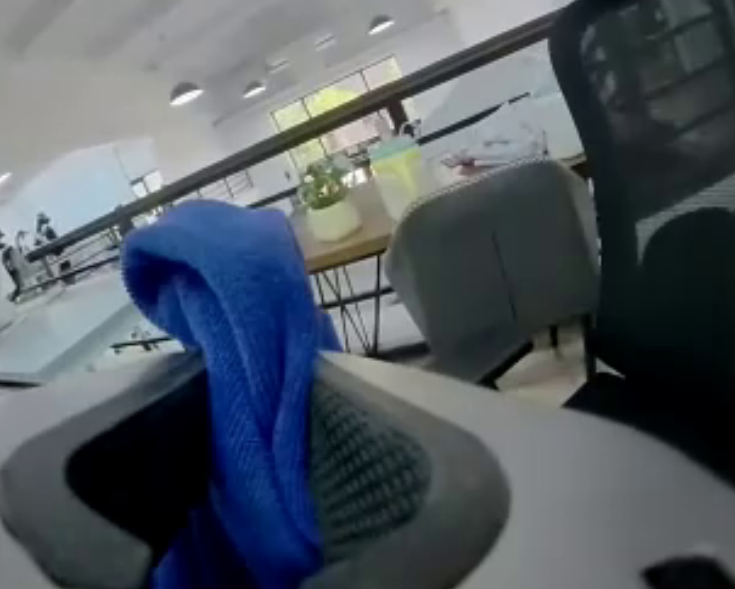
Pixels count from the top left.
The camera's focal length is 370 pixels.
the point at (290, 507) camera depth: 0.101 meters.
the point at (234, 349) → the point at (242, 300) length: 0.014 meters.
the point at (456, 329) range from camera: 0.819 meters.
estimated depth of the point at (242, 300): 0.087 meters.
